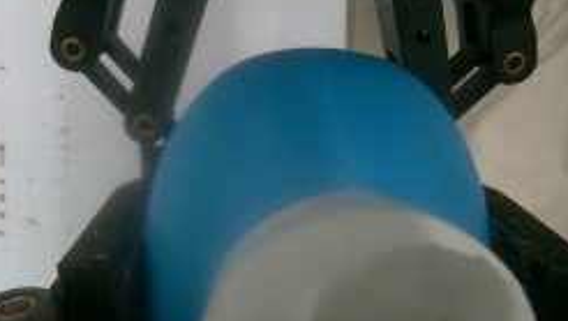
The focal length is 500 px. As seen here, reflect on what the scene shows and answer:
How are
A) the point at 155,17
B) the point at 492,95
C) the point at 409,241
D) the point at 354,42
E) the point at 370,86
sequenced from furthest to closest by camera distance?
the point at 354,42 > the point at 492,95 > the point at 155,17 > the point at 370,86 > the point at 409,241

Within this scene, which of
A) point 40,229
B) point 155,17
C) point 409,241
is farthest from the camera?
point 40,229

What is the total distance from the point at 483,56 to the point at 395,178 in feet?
0.220

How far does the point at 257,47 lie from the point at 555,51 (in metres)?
0.230

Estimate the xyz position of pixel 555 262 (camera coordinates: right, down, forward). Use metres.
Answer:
(0.038, 0.014, 0.071)

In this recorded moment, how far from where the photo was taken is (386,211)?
5.5cm

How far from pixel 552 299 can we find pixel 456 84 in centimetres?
6.3

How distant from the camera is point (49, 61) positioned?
318mm

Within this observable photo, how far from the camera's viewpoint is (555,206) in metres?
0.377

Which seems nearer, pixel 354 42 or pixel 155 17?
pixel 155 17

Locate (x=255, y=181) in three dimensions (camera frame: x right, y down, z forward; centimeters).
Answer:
(-0.4, 0.3, 6.4)

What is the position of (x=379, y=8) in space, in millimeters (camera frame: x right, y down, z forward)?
(21, -34, 114)

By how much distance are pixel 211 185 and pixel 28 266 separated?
30.1cm

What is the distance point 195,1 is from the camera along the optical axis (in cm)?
10.3

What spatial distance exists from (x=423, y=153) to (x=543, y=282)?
0.025 metres

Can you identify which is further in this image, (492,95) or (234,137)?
(492,95)

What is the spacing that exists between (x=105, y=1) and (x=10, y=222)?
0.266 meters

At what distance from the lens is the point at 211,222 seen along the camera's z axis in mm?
65

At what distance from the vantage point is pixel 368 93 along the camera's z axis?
0.071 meters

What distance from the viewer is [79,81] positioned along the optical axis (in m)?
0.320

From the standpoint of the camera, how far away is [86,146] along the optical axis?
0.320 meters

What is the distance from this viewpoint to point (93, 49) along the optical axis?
0.105 meters

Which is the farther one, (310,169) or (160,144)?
(160,144)
